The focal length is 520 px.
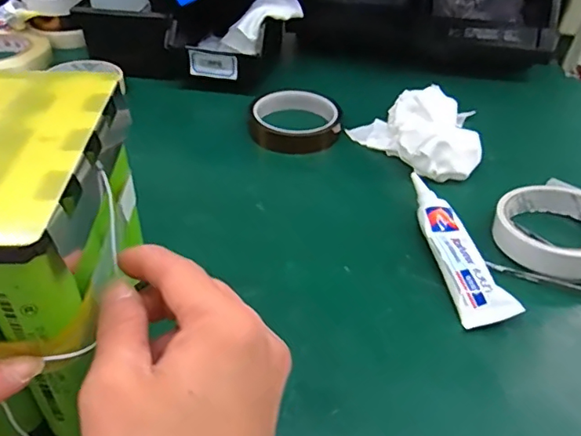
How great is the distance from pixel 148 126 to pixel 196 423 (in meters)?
0.44

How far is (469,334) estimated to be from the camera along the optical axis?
332 millimetres

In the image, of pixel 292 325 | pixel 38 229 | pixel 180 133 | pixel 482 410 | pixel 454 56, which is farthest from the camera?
pixel 454 56

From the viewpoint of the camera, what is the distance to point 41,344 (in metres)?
0.22

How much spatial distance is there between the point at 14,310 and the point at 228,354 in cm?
8.7

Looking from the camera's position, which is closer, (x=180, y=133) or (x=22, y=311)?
(x=22, y=311)

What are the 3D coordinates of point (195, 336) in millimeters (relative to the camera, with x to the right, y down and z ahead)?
(-35, 43, 191)

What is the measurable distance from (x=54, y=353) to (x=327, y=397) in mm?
150

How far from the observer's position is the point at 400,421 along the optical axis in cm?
28.9

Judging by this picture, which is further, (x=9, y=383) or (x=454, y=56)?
(x=454, y=56)

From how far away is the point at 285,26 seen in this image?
638mm

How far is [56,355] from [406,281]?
0.755 feet

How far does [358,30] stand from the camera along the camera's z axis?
2.088 ft

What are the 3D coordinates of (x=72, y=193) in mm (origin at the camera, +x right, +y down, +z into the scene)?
(-90, -10, 217)

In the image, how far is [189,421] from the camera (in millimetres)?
177

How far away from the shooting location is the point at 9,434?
265mm

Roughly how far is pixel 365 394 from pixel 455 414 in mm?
51

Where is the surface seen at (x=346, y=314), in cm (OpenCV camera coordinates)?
(3.7, 6.4, 34.6)

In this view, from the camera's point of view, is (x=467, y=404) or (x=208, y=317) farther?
(x=467, y=404)

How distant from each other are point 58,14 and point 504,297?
23.28 inches

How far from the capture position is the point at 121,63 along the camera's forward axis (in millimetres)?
596

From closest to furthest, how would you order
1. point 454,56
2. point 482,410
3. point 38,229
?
point 38,229 < point 482,410 < point 454,56

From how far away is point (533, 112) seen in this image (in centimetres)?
56.6
